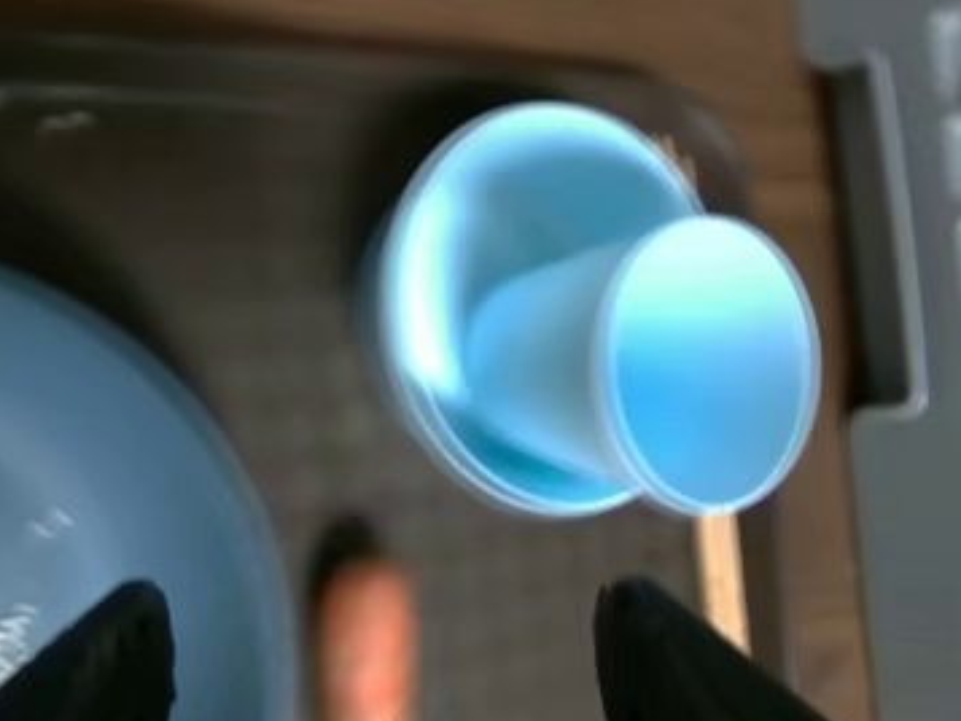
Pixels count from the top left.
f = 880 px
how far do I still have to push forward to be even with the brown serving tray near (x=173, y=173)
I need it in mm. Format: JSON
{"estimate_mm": 179}
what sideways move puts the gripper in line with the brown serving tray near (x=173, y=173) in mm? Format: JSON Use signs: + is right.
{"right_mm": -62}
